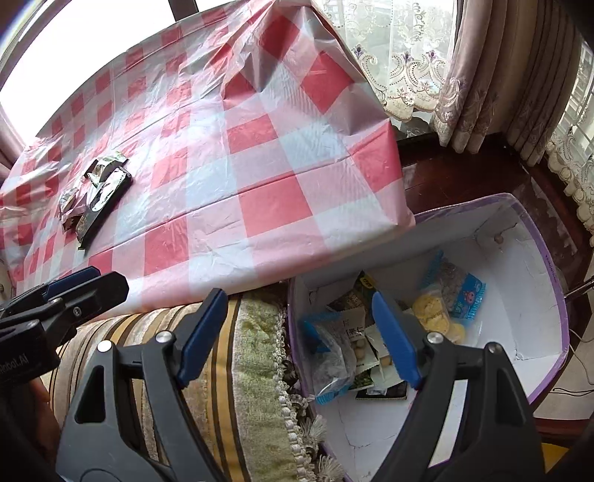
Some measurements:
Input: What is the range offset of the dark wooden ledge @ <463, 174> behind the black packet @ <105, 202>? (Unit: cm)
Output: Approx. 75.1 cm.
Input: Can you tell how far the striped cushion @ <222, 370> is from the camera? (Unit: cm)
Output: Approx. 11.4 cm.
Input: Please tell me the depth of pixel <433, 198> as seen from the camera. (Unit: cm)
Output: Approx. 93.4 cm.
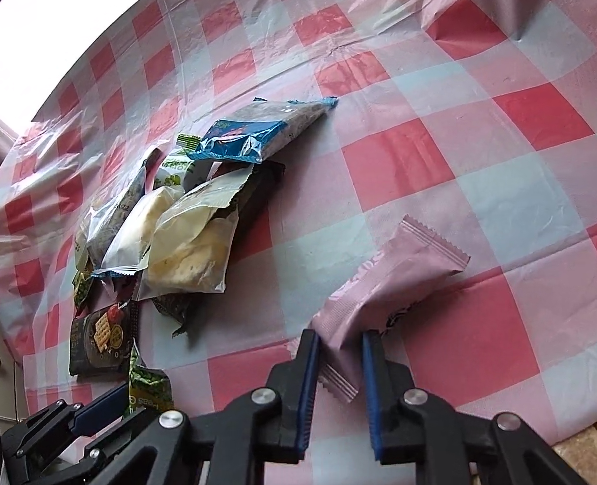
Input: What is the range offset of pixel <356, 463> behind pixel <454, 443>? (Unit: cm)
Output: Approx. 5.7 cm.
Input: Can you tell how far the pink packet @ <386, 282> is from the camera? (Unit: cm)
Output: Approx. 12.2 cm.
Input: Please tell me the depth of pixel <524, 267> as seen from the camera. (Unit: cm)
Output: Approx. 11.6 cm.
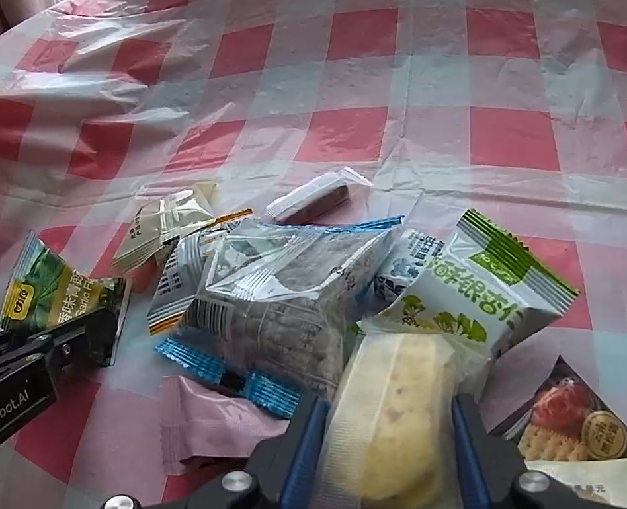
Input: What is the range offset of the red-and-white checked cloth @ <547, 128> behind pixel <161, 357>? (Unit: cm)
Output: Approx. 4.5 cm.
Input: Can you tell how far pixel <590, 205> is from the camera? (Unit: cm)
Output: Approx. 18.9 cm.
Input: Please tell me the depth of pixel <483, 483> as seen from the camera. (Unit: cm)
Output: Approx. 7.0 cm.
